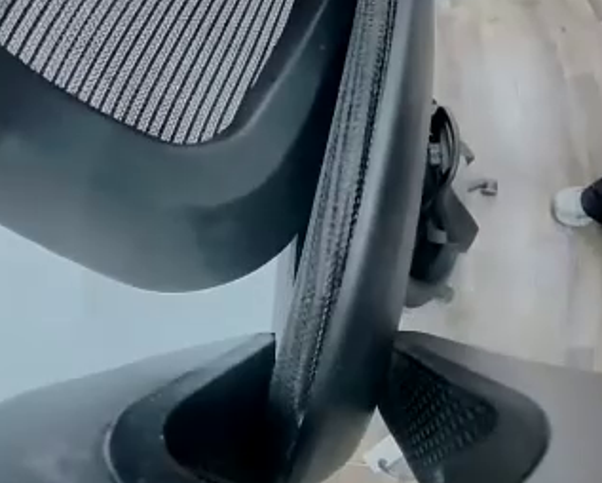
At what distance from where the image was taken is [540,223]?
767 millimetres

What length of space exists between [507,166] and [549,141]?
0.570 feet

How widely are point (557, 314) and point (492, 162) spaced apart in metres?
0.560

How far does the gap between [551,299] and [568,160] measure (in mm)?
461

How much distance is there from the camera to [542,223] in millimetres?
764

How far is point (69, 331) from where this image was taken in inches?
36.72

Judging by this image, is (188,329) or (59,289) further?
(59,289)

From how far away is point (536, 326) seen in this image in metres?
0.753

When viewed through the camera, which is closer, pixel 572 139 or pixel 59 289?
pixel 572 139

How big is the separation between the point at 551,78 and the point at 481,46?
326 mm

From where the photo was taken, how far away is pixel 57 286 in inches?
35.63

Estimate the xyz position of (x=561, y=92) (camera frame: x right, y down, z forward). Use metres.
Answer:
(0.924, -0.495, 0.698)

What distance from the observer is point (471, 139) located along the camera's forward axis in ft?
3.038

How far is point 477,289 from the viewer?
0.890 m

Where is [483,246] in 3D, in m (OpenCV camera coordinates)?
(0.626, 0.032, 0.889)

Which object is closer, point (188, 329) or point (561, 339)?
point (188, 329)

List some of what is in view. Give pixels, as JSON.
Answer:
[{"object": "mesh backrest", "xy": [352, 185]}]

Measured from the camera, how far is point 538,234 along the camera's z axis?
770 millimetres
